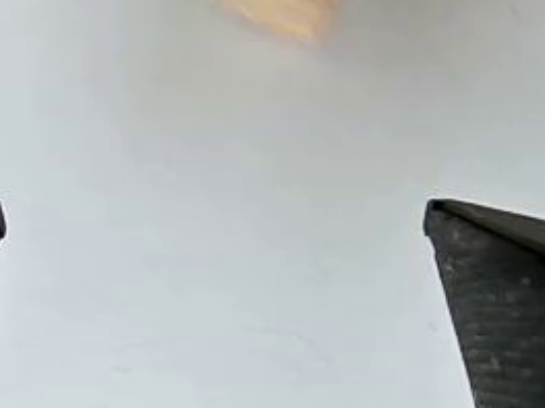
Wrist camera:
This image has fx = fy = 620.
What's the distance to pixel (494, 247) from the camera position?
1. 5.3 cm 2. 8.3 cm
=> 2
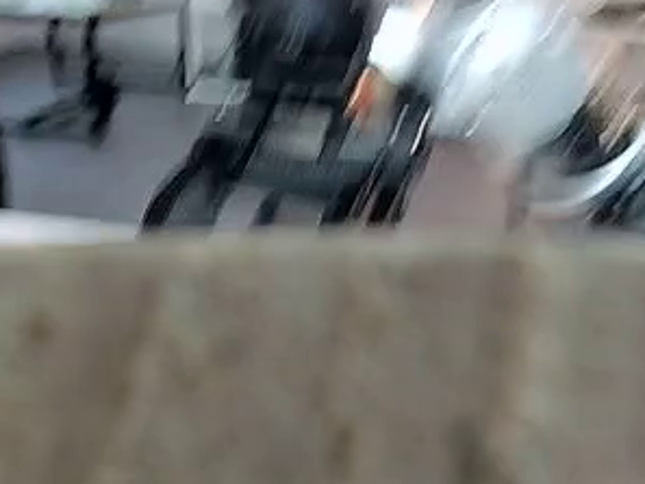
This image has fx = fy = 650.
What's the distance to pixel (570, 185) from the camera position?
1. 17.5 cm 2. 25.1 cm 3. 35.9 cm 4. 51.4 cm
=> 3
